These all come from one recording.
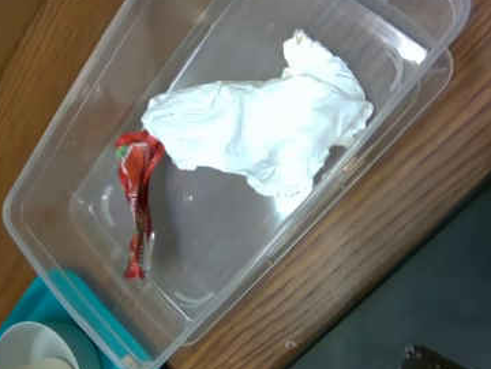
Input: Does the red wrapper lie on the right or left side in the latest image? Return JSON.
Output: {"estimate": "left"}
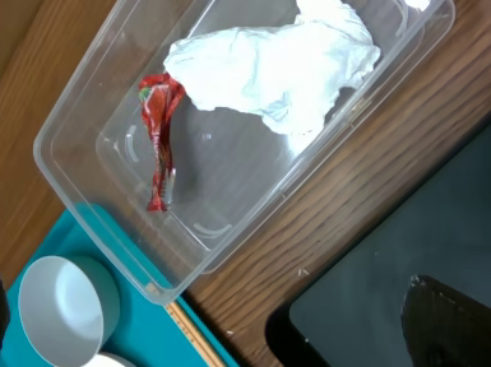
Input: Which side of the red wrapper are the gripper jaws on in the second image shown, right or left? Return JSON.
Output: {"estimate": "right"}
